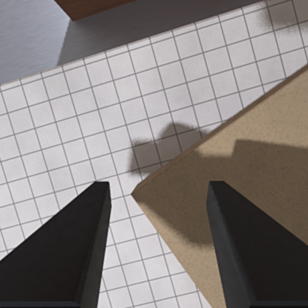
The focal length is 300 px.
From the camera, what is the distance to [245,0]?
843 mm

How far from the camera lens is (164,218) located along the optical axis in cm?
17.2

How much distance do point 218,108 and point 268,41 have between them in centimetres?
5.4

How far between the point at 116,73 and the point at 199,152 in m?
0.082

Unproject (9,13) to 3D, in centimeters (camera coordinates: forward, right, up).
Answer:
(88.8, -43.1, 41.9)

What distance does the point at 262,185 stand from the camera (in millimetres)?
167

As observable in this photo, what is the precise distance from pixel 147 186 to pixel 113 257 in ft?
0.243

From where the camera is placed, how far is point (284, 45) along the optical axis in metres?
0.196

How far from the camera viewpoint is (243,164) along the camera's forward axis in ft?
0.549

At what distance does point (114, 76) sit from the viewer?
0.671ft

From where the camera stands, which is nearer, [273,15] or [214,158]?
[214,158]

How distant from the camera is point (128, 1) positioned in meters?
0.855

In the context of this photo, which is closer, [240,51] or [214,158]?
[214,158]

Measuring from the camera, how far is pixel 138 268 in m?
0.213

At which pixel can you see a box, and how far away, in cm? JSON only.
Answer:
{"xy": [277, 169], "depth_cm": 16.6}

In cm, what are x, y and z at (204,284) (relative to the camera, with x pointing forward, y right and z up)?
(17.3, 2.9, -7.5)

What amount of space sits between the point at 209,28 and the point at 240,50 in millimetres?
25
